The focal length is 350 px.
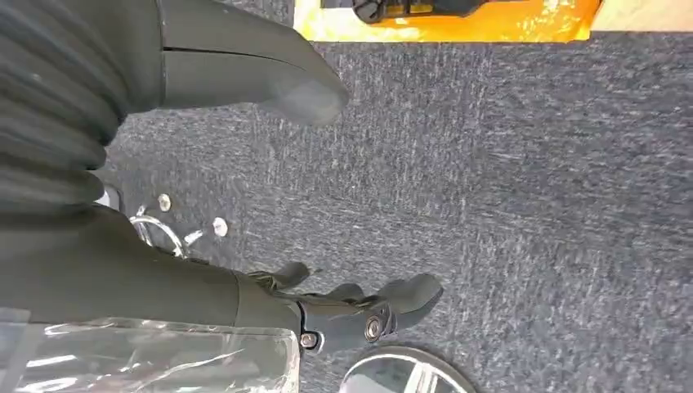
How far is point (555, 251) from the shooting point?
559 millimetres

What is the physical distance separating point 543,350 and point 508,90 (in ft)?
1.432

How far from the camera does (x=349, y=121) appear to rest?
67.1 cm

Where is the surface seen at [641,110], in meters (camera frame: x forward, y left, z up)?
(0.482, -0.405, 0.121)

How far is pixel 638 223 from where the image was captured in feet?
1.657

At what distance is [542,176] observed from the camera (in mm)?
548

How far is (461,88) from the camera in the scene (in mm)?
577

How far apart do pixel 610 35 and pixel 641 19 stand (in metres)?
0.034

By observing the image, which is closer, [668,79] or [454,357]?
[668,79]

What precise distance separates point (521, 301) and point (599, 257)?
0.137 m

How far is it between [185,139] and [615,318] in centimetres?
91.7

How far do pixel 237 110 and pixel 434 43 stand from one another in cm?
43.1

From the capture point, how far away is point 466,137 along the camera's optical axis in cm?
58.6

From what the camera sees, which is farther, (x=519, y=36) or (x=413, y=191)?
(x=413, y=191)

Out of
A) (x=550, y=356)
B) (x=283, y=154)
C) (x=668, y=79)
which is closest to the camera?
(x=668, y=79)

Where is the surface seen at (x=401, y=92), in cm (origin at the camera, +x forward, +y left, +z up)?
(62.0, -9.6, 18.6)

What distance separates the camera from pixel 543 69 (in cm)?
52.2

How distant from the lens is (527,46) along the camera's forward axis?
1.726 feet

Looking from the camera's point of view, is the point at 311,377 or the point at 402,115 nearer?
the point at 402,115

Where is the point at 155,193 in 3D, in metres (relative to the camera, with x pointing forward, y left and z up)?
(0.911, 0.495, 0.014)

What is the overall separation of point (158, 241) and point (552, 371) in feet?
3.067

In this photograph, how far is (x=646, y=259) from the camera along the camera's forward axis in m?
0.509

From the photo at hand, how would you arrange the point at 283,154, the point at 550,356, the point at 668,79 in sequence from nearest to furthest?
the point at 668,79
the point at 550,356
the point at 283,154
